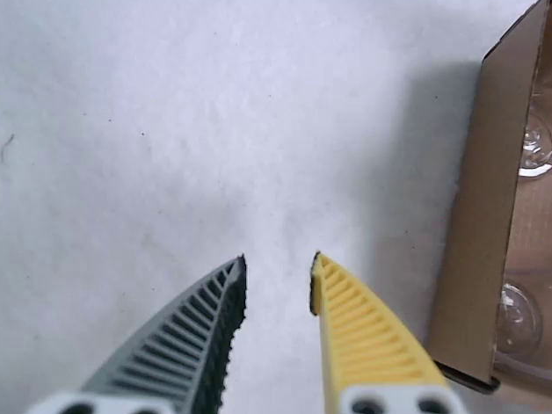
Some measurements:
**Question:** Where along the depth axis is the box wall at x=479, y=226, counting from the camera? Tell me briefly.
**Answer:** Looks like 5.9 inches.

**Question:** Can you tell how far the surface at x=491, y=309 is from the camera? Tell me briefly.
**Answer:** 5.0 inches from the camera.

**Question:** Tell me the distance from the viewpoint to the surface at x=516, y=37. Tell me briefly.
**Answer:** I'd say 6.4 inches.

